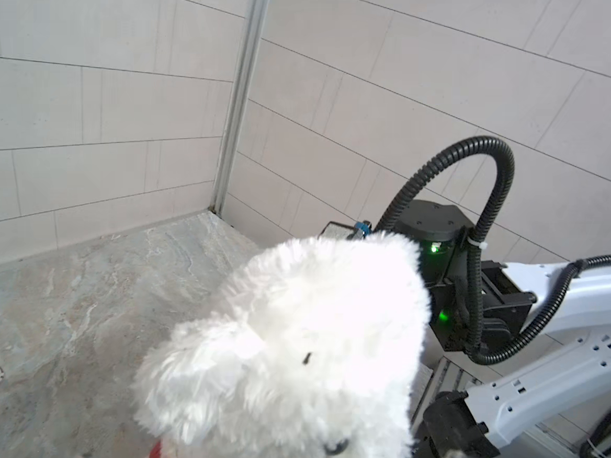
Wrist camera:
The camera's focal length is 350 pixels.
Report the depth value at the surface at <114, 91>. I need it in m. 0.673m
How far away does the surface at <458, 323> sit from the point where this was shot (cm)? 33.0cm
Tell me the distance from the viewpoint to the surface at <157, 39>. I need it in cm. 70.5cm
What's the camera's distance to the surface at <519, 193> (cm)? 70.0cm
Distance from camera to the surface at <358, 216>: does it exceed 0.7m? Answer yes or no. Yes
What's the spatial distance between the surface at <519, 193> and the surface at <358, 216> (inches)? 12.4in
